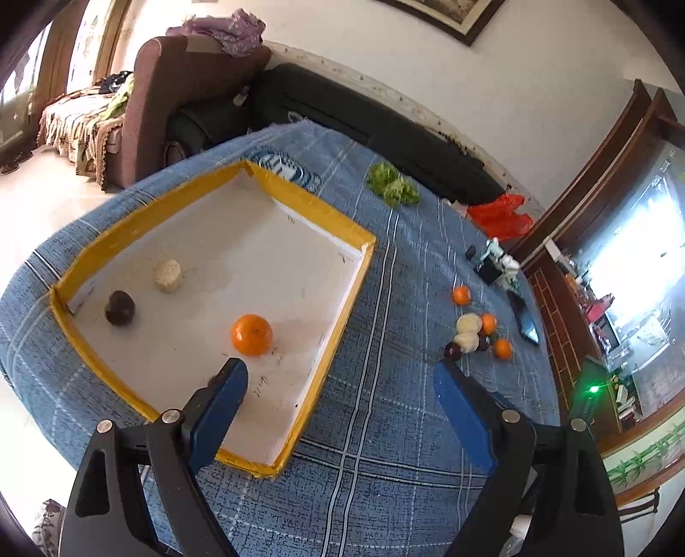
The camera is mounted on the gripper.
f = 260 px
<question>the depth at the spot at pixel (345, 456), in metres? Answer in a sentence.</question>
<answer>The camera is separated from the spot at pixel (345, 456) by 0.197 m.</answer>
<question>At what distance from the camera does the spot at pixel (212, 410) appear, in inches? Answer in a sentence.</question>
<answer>The spot at pixel (212, 410) sits 2.9 in from the camera.</answer>
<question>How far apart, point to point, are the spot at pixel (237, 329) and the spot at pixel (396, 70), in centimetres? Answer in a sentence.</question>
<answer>Measured point to point, the spot at pixel (237, 329) and the spot at pixel (396, 70) are 184.3 cm apart.</answer>
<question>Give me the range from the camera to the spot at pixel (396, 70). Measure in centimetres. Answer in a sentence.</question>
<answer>The camera is separated from the spot at pixel (396, 70) by 124.8 cm.</answer>
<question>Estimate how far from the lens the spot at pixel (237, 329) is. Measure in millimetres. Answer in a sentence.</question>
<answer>The camera is separated from the spot at pixel (237, 329) by 199 mm.</answer>
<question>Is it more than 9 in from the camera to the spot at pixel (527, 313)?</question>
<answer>yep</answer>
